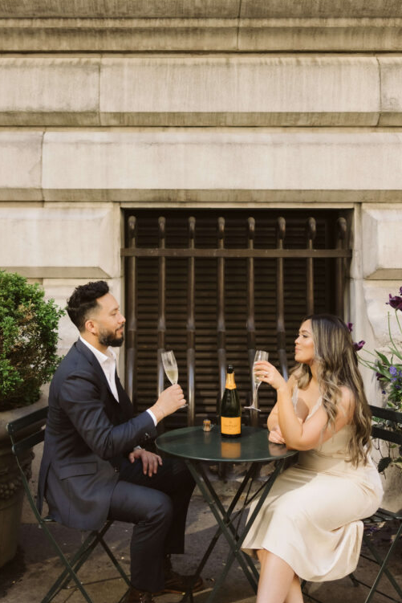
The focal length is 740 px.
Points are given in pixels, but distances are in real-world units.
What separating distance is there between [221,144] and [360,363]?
1.89 m

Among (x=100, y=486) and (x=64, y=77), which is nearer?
(x=100, y=486)

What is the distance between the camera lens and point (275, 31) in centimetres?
547

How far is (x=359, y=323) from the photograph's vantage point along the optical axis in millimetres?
5573

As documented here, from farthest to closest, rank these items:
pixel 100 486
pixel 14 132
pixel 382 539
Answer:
pixel 14 132, pixel 382 539, pixel 100 486

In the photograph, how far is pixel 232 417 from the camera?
3.87m

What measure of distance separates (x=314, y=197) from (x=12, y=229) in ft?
7.44

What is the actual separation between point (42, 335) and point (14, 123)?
195 centimetres

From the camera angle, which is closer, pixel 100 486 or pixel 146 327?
pixel 100 486

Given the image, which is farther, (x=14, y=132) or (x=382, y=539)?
(x=14, y=132)

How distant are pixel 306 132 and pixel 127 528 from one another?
3106mm

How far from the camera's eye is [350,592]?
4.00 meters

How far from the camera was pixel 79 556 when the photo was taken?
365cm

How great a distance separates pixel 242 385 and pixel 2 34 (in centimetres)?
328

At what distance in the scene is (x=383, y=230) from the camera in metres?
5.43

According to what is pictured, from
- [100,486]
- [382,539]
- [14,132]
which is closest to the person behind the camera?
[100,486]

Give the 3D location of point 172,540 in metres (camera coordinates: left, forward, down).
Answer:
(0.15, 3.99, 1.29)

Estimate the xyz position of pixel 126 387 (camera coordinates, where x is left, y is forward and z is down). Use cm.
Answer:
(56, 553, 64)

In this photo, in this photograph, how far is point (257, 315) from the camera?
238 inches

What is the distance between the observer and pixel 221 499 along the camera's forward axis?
5.21 m

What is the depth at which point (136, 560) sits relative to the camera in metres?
3.52

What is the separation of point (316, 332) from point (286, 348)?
2435 mm

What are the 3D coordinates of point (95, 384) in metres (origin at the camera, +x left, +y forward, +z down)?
(0.52, 3.63, 0.41)
